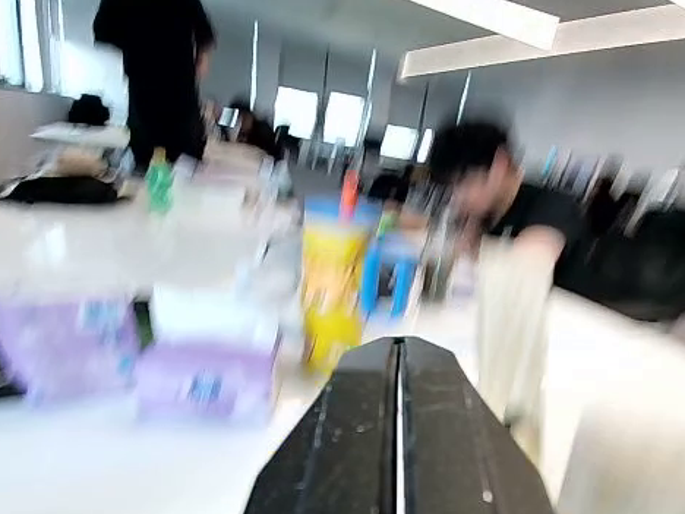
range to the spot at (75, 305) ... 40.2cm
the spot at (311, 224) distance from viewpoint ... 46.3cm
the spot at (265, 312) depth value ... 43.9cm
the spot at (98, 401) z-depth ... 43.3cm
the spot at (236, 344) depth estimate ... 43.6cm
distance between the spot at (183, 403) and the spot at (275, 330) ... 10.6cm
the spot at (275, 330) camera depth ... 44.9cm
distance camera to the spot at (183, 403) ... 40.8cm
